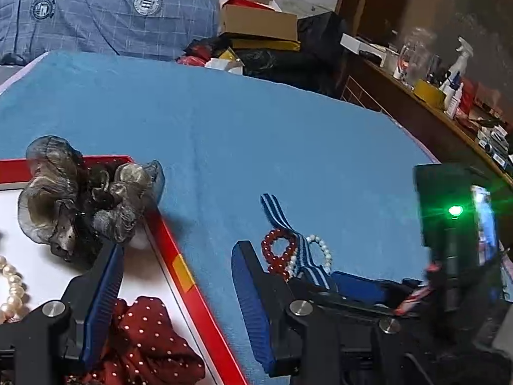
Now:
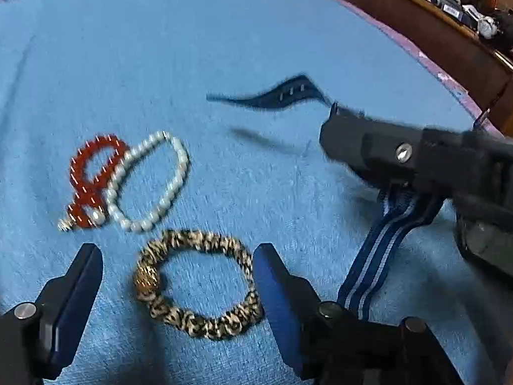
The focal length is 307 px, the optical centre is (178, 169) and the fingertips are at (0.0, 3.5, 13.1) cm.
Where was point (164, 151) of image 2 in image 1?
[316, 249]
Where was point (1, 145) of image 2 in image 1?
[201, 212]
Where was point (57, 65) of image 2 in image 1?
[226, 153]
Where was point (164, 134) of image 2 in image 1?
[316, 237]
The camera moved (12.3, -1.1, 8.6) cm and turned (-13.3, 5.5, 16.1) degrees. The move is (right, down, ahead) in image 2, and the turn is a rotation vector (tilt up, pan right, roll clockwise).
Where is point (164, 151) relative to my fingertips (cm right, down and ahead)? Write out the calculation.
Same point in image 1: (316, 249)
Lens distortion: too large to triangulate
Depth by eye: about 19.7 cm
Right of the camera = (x - centre x) * depth / focal length = (164 - 178) * 19.7 / 307 = -0.9 cm
Down from the camera = (y - centre y) * depth / focal length = (151 - 169) * 19.7 / 307 = -1.2 cm
From the fingertips = (right, down, depth) - fingertips = (-0.9, -1.2, 19.7) - (0.0, 3.5, 13.1) = (-0.9, -4.7, 6.6) cm
Between the fingers? no
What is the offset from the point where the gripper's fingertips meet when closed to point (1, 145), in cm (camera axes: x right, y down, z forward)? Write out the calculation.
Same point in image 1: (201, 212)
Lens distortion: too large to triangulate
Depth by eye: about 19.6 cm
Right of the camera: about -12.9 cm
Down from the camera: about -1.8 cm
From the fingertips = (right, down, depth) - fingertips = (-12.9, -1.8, 19.6) - (0.0, 3.5, 13.1) = (-12.9, -5.3, 6.5) cm
Between the fingers? no
